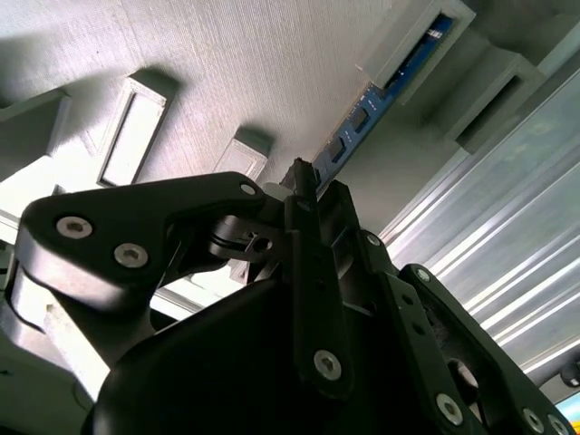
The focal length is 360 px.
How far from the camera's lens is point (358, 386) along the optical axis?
0.235ft

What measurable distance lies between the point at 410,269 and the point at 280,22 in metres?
0.10

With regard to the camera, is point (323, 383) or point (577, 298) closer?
point (323, 383)

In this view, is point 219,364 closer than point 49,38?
Yes

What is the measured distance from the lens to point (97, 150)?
168 mm

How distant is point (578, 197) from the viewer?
0.18 metres

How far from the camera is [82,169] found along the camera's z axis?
174mm

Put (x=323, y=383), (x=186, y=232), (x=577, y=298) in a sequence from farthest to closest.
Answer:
1. (x=577, y=298)
2. (x=186, y=232)
3. (x=323, y=383)

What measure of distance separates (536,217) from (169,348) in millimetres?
199

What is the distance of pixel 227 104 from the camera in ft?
0.51

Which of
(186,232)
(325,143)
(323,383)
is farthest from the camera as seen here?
(325,143)

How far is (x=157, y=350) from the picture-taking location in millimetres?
62

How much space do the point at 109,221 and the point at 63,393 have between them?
1.96 meters

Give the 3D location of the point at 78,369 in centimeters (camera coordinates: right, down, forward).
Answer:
(-3.9, 2.9, 6.6)

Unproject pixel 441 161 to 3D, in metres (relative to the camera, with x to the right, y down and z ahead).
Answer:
(0.072, -0.025, 0.168)

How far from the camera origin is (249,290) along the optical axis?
85mm

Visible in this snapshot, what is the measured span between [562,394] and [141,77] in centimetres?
30.5

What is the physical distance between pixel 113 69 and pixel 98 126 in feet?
0.09

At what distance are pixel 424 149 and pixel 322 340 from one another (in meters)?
0.12

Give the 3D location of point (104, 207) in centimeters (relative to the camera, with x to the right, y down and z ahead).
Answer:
(-4.2, -0.1, 8.1)

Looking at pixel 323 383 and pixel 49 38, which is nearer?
pixel 323 383

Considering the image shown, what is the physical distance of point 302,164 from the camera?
0.491ft

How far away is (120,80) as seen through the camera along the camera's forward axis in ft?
0.49
